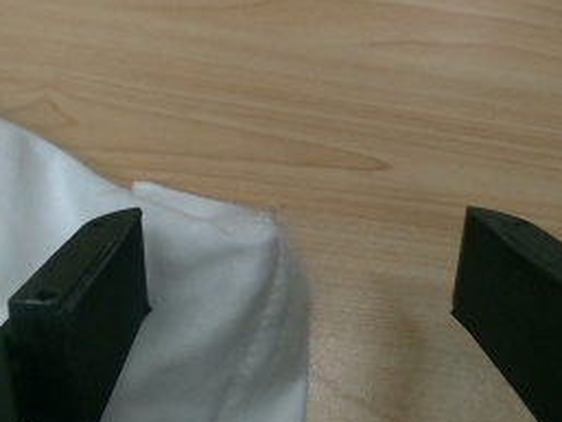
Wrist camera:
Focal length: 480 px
The photo places the surface at (x=141, y=418) at a depth of 82 mm.
Depth-wise, of the surface at (x=156, y=313) and the surface at (x=396, y=77), the nearer is the surface at (x=156, y=313).
The z-distance from the camera to the surface at (x=552, y=62) is 159 mm.
The estimated depth of the surface at (x=508, y=226) from the camera is 86 mm.
Straight-line distance, the surface at (x=221, y=99) to the surface at (x=552, y=62): 110 mm.
The surface at (x=221, y=99) appears at a camera distance of 142 mm.
